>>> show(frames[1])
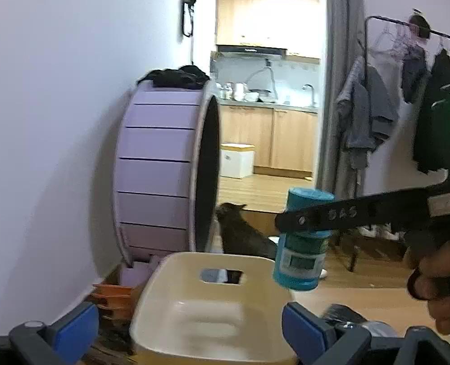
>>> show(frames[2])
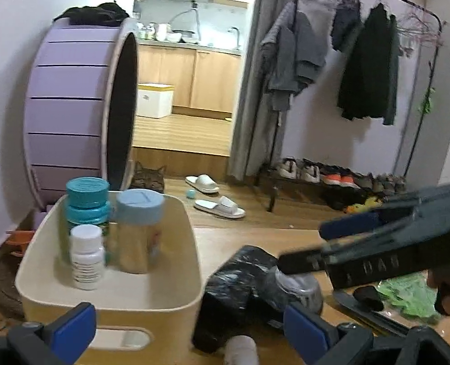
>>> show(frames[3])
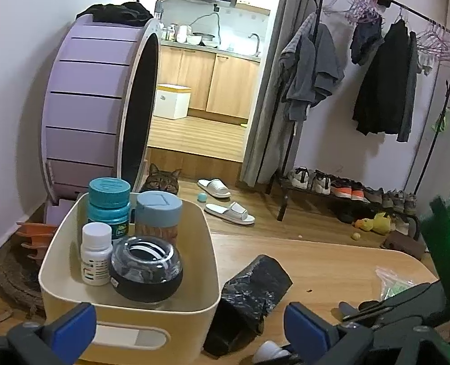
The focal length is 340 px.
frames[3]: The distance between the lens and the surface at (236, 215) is 1.72 m.
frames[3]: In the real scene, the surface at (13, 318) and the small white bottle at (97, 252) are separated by 0.77 m, point to point.
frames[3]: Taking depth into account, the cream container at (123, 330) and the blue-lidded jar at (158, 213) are 0.14 m apart.
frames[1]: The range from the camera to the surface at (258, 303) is 0.40 m.
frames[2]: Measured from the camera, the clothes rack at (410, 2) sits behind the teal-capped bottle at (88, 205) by 1.43 m.
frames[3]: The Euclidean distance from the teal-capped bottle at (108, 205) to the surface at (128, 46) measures 0.86 m.
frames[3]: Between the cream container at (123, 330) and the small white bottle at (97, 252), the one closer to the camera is the cream container.
